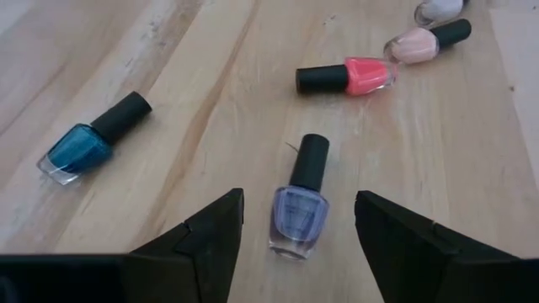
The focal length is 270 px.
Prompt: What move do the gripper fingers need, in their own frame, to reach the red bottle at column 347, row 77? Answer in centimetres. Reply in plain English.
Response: The red bottle at column 347, row 77 is 3.7 cm to the right, 4.1 cm up and 7.9 cm forward.

